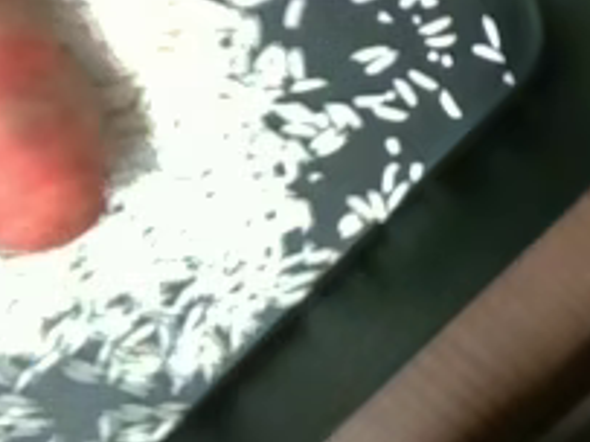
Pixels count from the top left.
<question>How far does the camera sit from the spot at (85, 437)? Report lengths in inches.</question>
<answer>8.5</answer>
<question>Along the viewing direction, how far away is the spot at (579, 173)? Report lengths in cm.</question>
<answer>15.9</answer>
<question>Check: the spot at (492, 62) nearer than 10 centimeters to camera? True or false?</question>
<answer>false</answer>
